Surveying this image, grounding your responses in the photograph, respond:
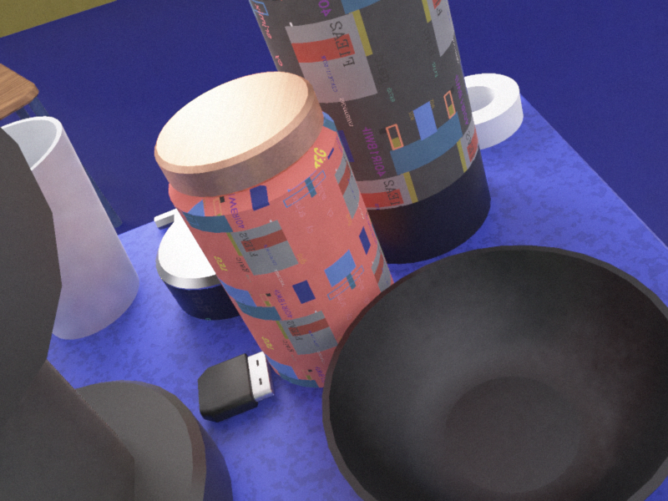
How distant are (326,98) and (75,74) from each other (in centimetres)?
314.5

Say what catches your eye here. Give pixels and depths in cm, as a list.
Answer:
- jar (275, 215): 25.3 cm
- bowl (503, 382): 29.1 cm

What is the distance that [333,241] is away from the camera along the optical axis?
27.3cm

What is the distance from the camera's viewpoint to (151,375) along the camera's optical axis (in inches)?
14.63

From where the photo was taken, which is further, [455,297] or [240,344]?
[240,344]

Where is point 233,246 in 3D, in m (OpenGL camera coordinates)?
(-0.039, 0.001, -0.263)

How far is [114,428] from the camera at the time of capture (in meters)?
0.301

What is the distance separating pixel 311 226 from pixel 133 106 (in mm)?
2543

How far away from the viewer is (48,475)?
9.08 inches

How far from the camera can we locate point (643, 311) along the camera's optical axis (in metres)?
0.255

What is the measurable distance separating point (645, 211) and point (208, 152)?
4.269 ft

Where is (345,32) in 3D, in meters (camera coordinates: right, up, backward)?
(0.005, 0.092, -0.285)

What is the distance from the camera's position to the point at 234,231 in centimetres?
25.7

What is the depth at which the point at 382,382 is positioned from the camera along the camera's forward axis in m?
0.290

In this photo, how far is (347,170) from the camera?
27.7cm

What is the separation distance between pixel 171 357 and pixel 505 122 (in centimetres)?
24.5

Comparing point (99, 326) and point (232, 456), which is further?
point (99, 326)

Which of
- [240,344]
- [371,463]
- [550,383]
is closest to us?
[371,463]
